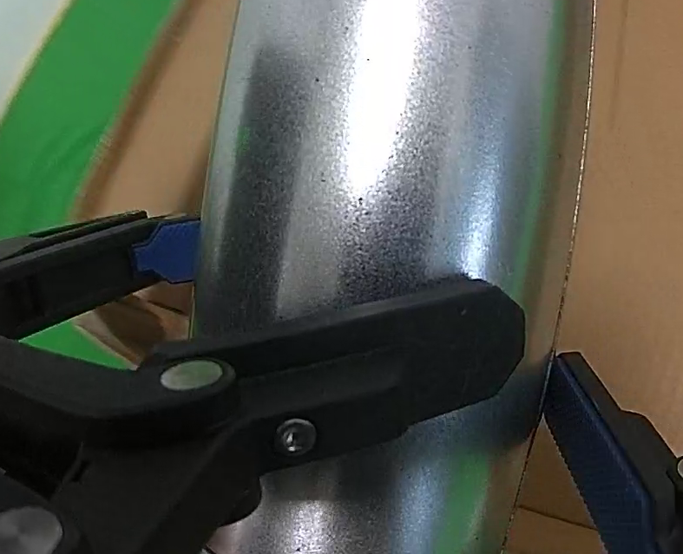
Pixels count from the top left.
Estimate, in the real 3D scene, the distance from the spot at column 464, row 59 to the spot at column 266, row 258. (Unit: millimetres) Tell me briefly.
approx 51 millimeters
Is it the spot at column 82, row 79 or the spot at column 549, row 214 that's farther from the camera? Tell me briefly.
Farther: the spot at column 82, row 79
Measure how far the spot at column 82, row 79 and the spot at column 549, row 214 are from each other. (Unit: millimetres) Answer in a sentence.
It comes to 645 millimeters.
